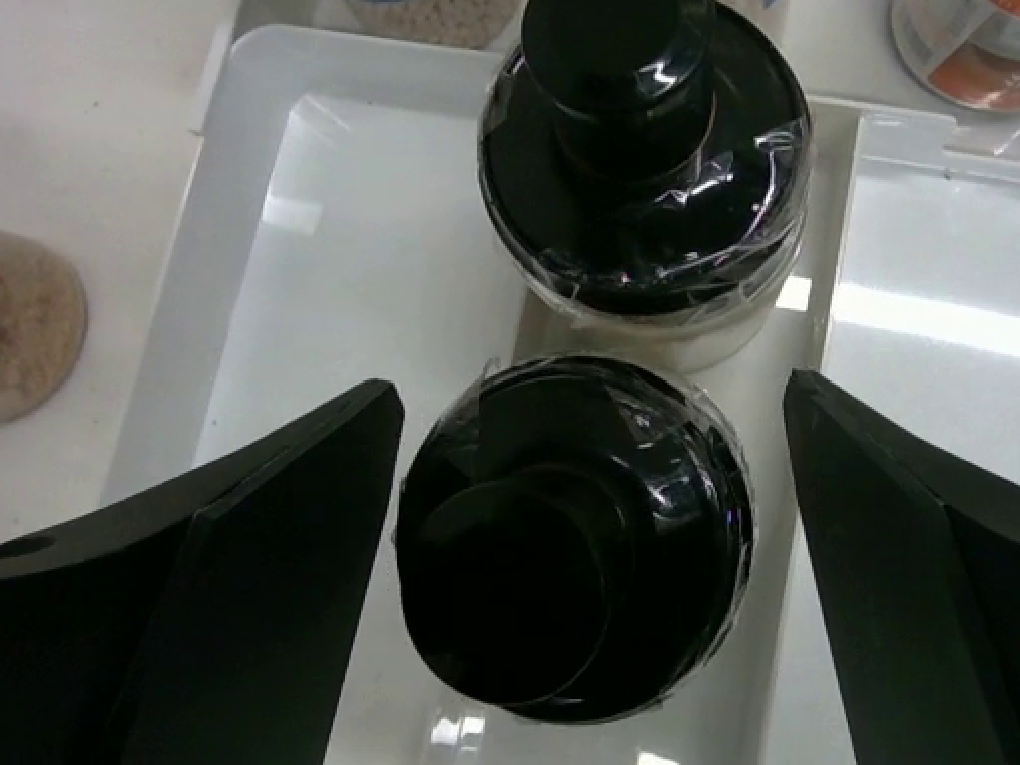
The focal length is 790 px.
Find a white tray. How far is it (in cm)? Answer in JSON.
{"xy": [335, 263], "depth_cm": 25.3}
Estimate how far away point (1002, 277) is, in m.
0.23
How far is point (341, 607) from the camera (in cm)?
11.8
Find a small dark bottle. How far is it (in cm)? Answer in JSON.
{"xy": [646, 159], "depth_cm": 11.1}
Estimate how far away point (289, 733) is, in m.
0.10
